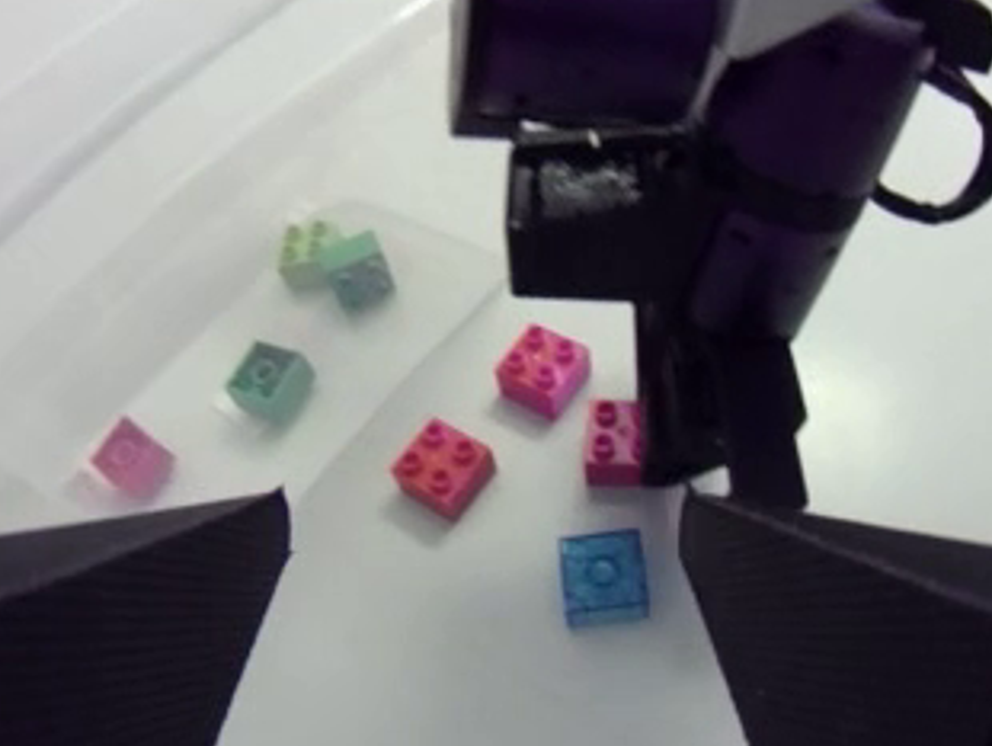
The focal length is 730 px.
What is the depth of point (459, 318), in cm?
37.3
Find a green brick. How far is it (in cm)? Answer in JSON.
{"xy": [273, 376], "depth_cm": 33.8}
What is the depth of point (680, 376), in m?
0.219
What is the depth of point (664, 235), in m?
0.192
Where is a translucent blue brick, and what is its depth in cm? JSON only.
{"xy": [600, 555], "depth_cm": 26.1}
